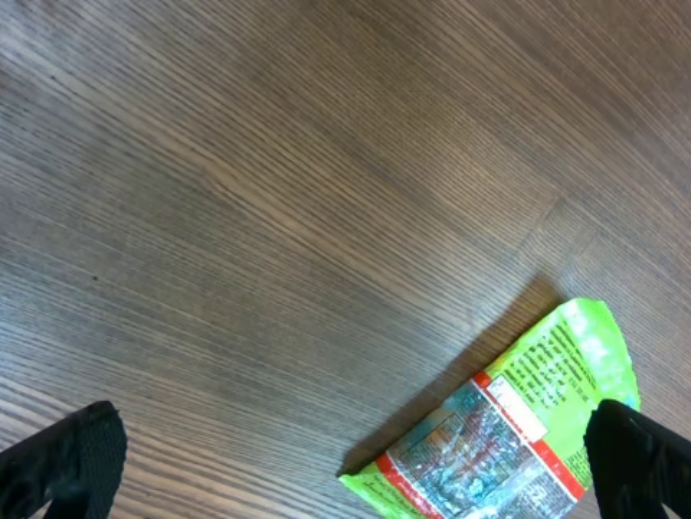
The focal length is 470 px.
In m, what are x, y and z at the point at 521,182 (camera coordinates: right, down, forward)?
(0.095, -0.042, 0.250)

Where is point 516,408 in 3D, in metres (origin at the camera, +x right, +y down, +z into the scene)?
(0.100, 0.087, 0.270)

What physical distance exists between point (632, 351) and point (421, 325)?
0.16 m

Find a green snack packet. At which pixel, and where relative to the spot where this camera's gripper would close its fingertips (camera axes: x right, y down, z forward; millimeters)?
[508,431], offset (94, 67, 174)

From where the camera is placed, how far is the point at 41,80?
18.5cm

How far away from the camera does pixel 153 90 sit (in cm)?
19.6

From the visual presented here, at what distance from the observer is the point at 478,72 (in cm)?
22.7

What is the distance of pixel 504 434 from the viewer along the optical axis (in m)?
0.27

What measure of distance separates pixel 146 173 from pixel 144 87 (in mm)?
35

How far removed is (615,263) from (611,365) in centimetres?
6.3

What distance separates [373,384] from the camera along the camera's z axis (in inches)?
10.28

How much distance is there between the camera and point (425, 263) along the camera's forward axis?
9.79 inches

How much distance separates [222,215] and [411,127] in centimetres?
9.9

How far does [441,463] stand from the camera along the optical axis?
26.9 cm

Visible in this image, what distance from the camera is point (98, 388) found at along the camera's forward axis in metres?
0.22

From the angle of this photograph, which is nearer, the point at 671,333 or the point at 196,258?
the point at 196,258

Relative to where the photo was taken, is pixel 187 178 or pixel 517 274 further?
pixel 517 274

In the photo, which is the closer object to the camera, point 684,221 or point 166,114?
point 166,114
